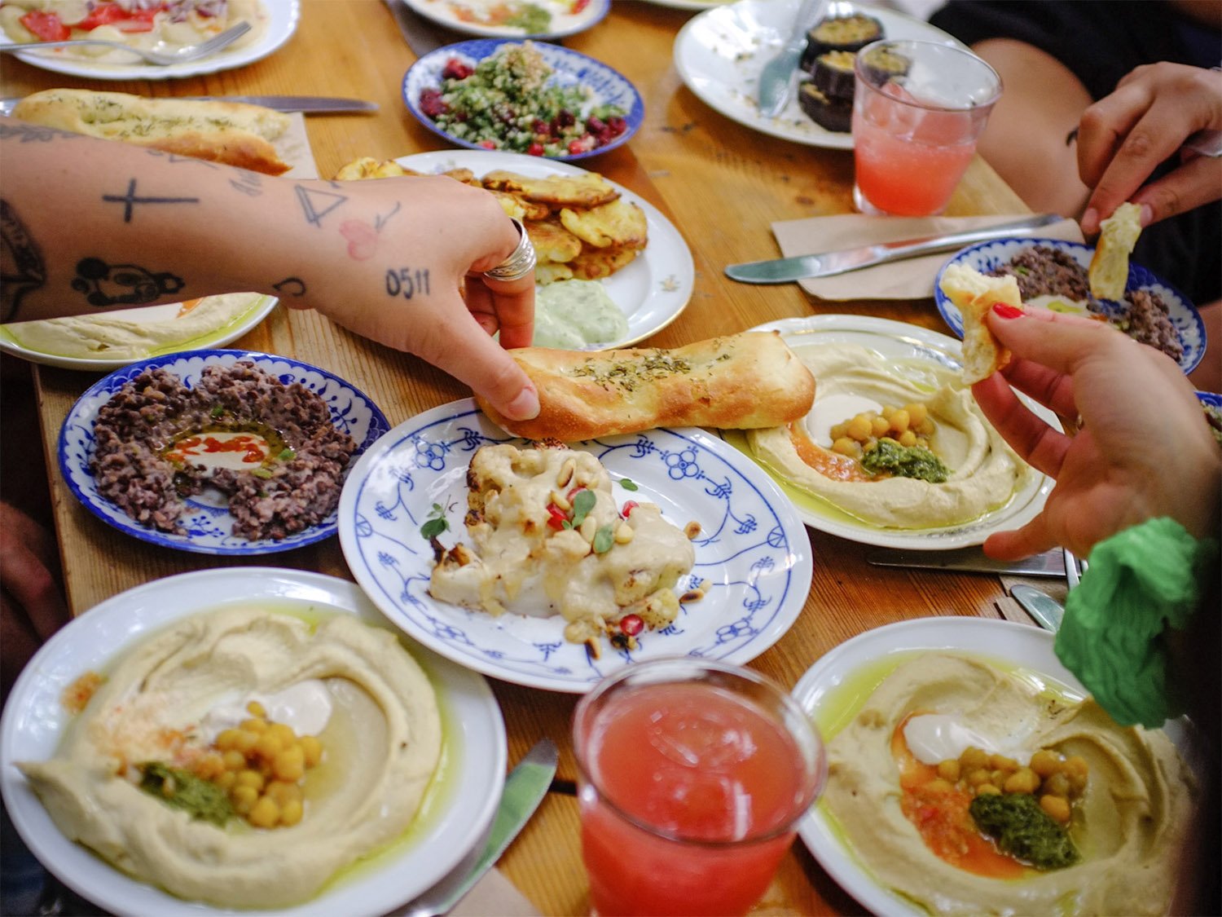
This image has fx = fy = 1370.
(1) The metal knife @ column 875, row 252 or the black lentil dish @ column 221, row 410: which one is farther away from the camera?
a: the black lentil dish b: the metal knife
Solution: b
(2) Hey, which is nearer the camera, the brown paper napkin @ column 887, row 231 or the blue and white patterned plate @ column 538, row 648?
a: the brown paper napkin b: the blue and white patterned plate
Solution: b
(3) How long is the brown paper napkin @ column 887, row 231 from one end to the other?
a: 19.4 centimetres b: 4.8 centimetres c: 9.7 centimetres d: 2.4 centimetres
Solution: a
